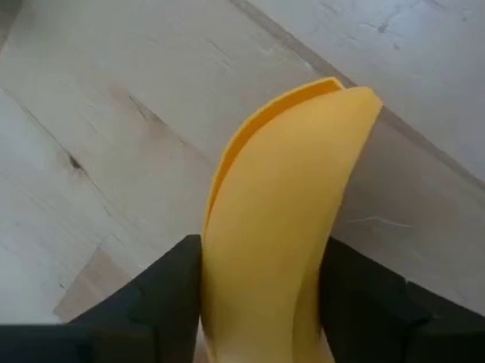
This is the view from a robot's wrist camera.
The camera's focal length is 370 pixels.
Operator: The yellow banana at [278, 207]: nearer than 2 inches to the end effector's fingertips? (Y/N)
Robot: Y
